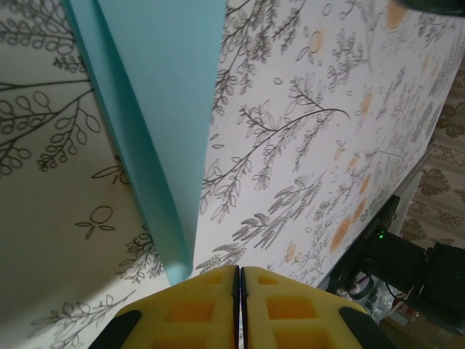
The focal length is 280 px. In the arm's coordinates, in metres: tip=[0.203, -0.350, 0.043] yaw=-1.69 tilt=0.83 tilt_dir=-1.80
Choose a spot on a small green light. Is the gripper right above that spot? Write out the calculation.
Small green light: at (379, 235)
Where the gripper would land: (190, 242)
Error right in the picture ≈ 0.284 m
Error up in the picture ≈ -0.183 m (measured parallel to the ground, though from here the point appears above the landing spot)
Picture right, in the arm's axes = (cos(yaw), sin(yaw)) = (cos(-1.69), sin(-1.69)) = (-0.119, -0.993)
Picture up, in the arm's axes = (-sin(yaw), cos(yaw)) = (0.993, -0.119)
Move = error right × picture right + error up × picture up = 0.284 × (-0.119, -0.993) + (-0.183) × (0.993, -0.119) = (-0.216, -0.260) m
Goal = tip + move = (0.203, -0.350) + (-0.216, -0.260) = (-0.013, -0.610) m
Length of the move = √((-0.216)² + (-0.260)²) = 0.338 m
Lined up (within 0.02 m)? 0.338 ≥ 0.02, so no
